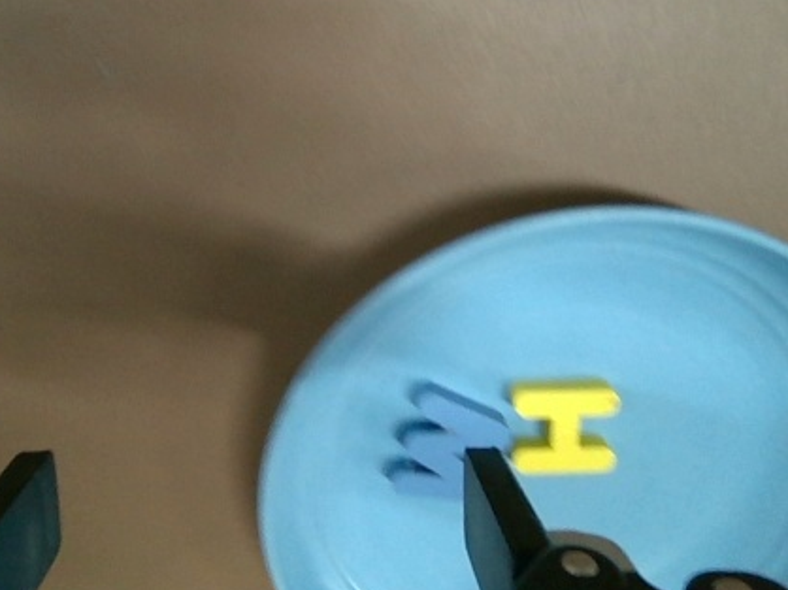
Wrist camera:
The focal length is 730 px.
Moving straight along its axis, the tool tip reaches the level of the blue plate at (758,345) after 55 mm.
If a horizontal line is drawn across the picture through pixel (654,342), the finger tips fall below it.
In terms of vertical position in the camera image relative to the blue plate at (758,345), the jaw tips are further down.
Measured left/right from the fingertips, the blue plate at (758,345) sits 147 mm right.
